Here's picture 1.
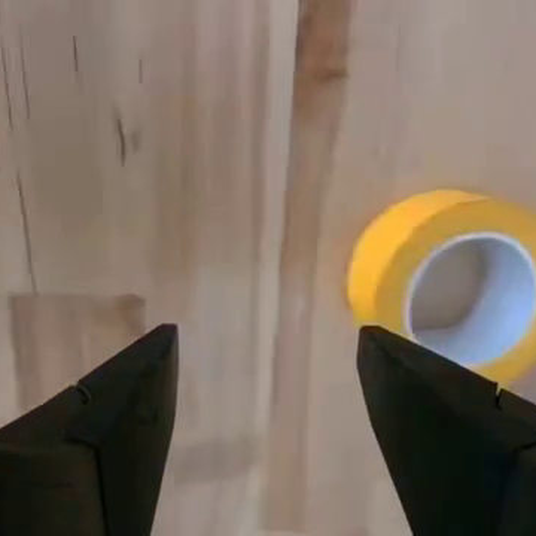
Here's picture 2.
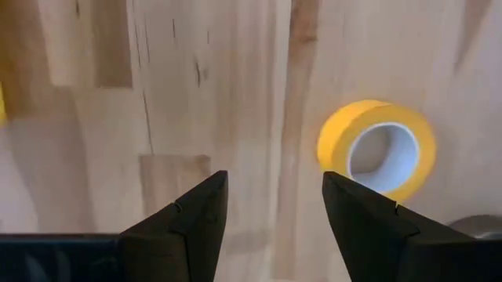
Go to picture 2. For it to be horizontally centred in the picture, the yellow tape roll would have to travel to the left.
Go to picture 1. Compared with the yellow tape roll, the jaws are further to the left in the image.
